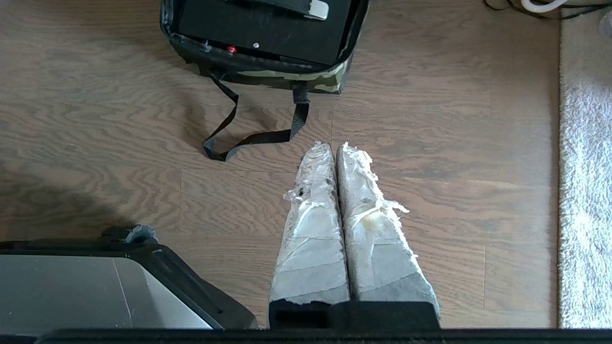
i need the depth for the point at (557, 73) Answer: 24.3 in
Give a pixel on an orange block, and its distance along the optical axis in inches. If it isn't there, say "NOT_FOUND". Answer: NOT_FOUND
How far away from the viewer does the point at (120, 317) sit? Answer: 14.6 in
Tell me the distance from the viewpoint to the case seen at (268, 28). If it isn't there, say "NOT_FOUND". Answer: 19.0 in
